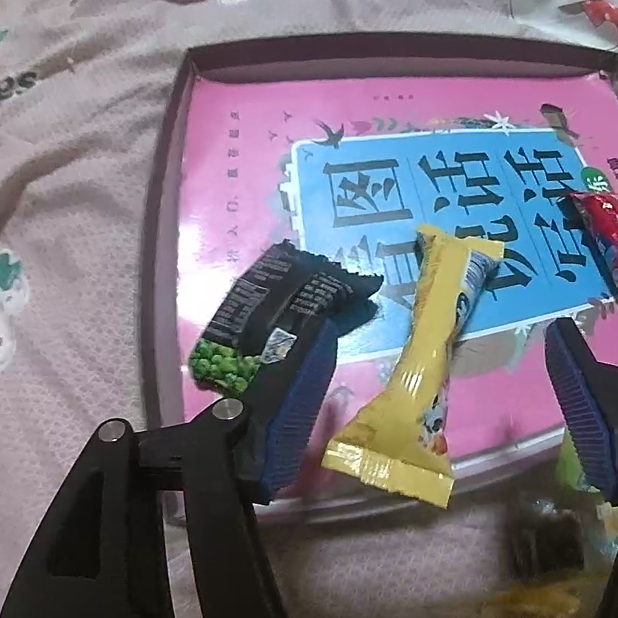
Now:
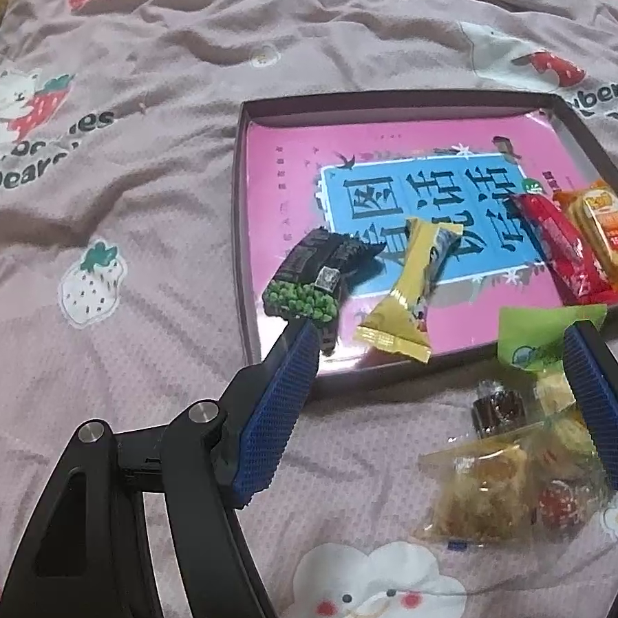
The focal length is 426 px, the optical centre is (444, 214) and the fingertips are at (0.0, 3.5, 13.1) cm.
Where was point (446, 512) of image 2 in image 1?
out of view
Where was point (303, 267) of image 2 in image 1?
[244, 324]
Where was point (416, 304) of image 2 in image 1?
[432, 407]
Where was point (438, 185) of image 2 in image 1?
[465, 174]
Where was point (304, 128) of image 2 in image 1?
[273, 84]
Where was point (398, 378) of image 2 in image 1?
[404, 512]
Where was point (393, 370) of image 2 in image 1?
[394, 511]
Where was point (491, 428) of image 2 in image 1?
[534, 571]
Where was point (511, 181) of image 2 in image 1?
[568, 171]
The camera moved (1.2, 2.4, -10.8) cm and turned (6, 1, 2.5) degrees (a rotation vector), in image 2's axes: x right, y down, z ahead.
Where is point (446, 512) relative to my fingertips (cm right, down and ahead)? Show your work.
Same point in image 1: out of view, so can't triangulate
Depth by eye ≈ 16.8 cm
Right of the camera ≈ 0.1 cm
Down from the camera ≈ 14.3 cm
From the fingertips = (right, down, depth) - fingertips = (0.1, 14.3, 16.8) - (0.0, 3.5, 13.1) = (0.1, 10.8, 3.7) cm
Would closing now pinch that exact spot? no
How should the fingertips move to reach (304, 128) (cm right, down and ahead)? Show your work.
Same point in image 1: (273, 84)
Lens distortion: too large to triangulate
Depth by eye ≈ 33.7 cm
Right of the camera ≈ -11.7 cm
Down from the camera ≈ -7.2 cm
From the fingertips = (right, down, depth) - fingertips = (-11.7, -7.2, 33.7) - (0.0, 3.5, 13.1) = (-11.7, -10.7, 20.6) cm
Would closing now pinch that exact spot? no
